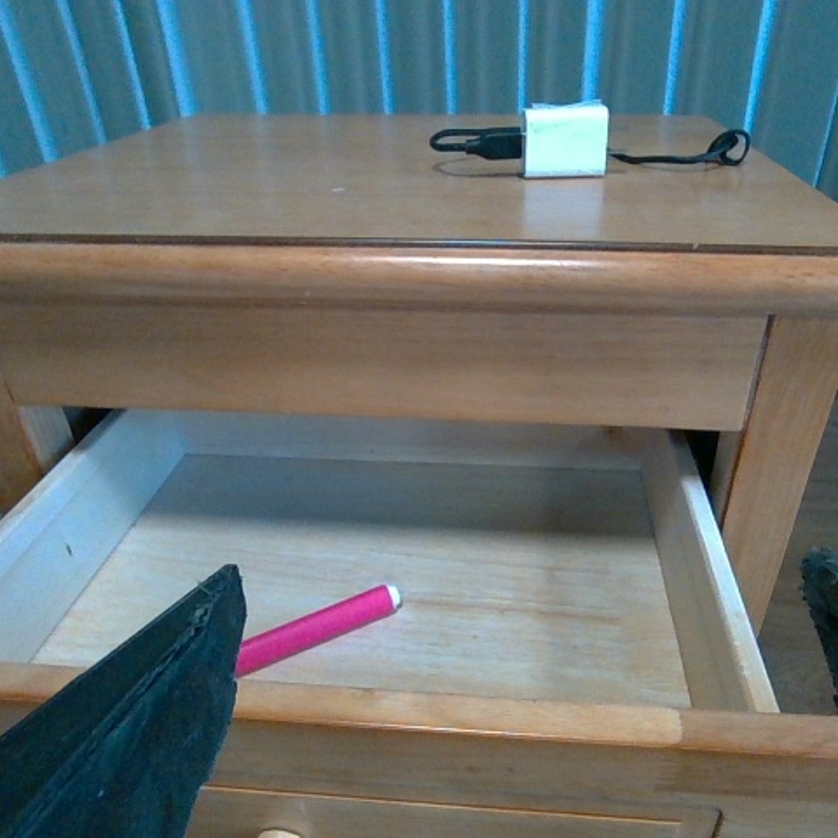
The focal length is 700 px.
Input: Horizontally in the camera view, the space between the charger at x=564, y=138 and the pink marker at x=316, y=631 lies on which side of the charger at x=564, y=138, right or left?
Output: left
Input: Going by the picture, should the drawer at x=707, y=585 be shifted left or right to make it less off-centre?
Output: left
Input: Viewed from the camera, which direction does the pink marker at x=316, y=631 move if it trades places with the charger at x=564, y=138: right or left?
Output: right
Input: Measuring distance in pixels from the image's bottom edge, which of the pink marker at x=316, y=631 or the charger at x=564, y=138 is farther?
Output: the charger
